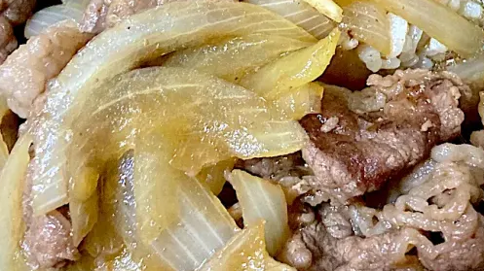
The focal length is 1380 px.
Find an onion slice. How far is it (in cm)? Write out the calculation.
Pixel: (113, 66)
Opposite edges: (31, 175), (238, 1)
Apparent size = √((238 − 31)² + (175 − 1)²) = 270 px
True size ≈ 4.6 cm
Distance from the camera = focal length × true size / apparent size = 1380 × 4.6 / 270 = 23.5 cm
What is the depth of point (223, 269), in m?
0.23
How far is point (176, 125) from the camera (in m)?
0.23
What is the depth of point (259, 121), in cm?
23.6
